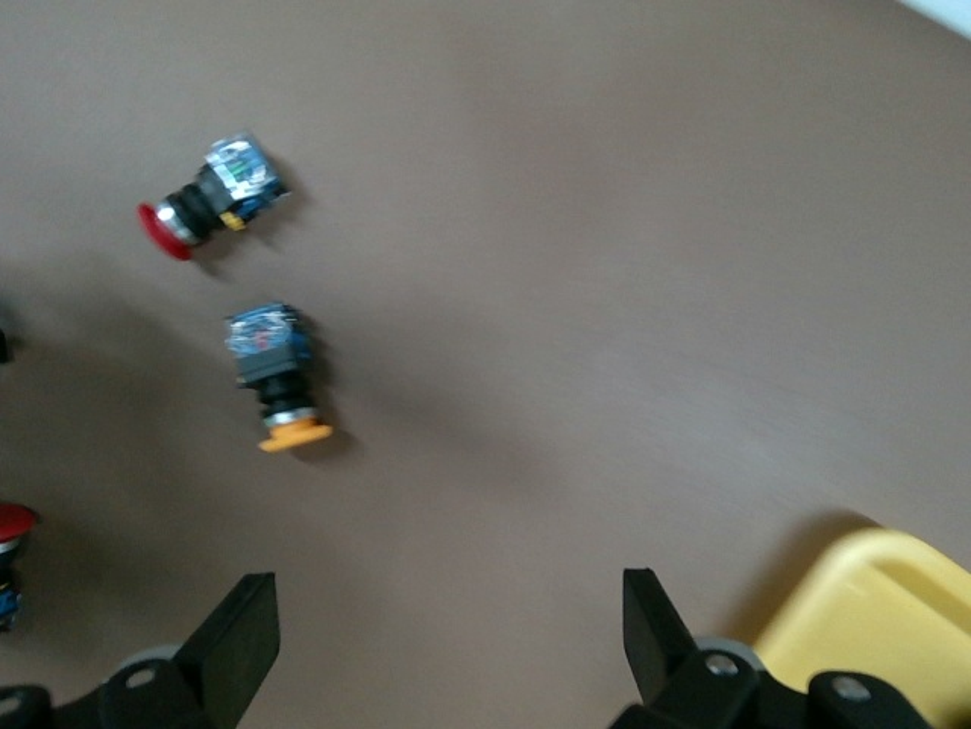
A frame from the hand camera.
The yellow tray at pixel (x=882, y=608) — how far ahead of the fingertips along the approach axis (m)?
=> 0.153
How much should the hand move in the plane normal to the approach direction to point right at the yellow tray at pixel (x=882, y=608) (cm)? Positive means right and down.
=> +23.5, +9.5
